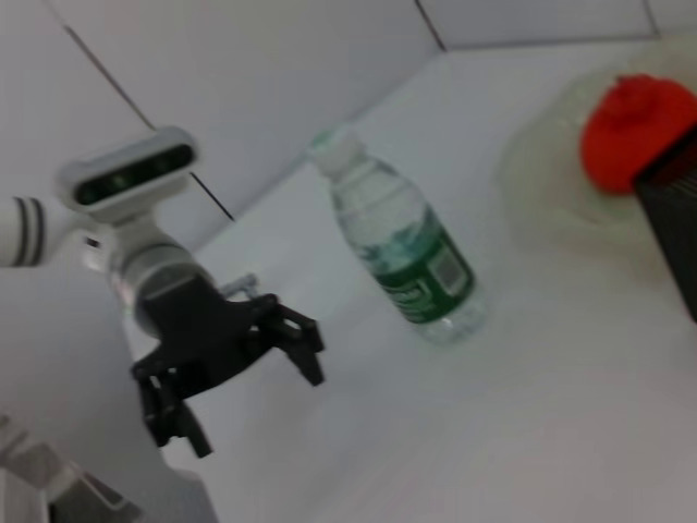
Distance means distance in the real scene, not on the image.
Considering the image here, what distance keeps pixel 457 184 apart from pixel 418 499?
0.347 metres

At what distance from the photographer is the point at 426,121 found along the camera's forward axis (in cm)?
82.3

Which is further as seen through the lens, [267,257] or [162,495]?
[162,495]

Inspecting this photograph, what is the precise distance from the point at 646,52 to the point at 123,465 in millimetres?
908

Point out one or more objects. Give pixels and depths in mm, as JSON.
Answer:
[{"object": "bottle", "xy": [402, 256], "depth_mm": 434}]

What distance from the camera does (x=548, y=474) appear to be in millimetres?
354

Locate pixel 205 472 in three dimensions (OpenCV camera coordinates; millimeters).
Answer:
(-122, 170, 539)

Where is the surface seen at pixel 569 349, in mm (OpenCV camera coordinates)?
(133, 54, 412)

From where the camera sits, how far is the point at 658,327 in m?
0.387

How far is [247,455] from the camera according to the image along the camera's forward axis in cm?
52.2

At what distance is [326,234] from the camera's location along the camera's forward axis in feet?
2.433

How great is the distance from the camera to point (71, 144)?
0.861 m

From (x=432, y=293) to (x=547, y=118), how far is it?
0.646 feet

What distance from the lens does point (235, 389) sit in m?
0.607

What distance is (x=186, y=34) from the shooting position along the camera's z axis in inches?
34.36

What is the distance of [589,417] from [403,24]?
0.753 m

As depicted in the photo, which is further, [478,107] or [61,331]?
[61,331]

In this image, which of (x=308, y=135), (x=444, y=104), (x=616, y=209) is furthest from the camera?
(x=308, y=135)
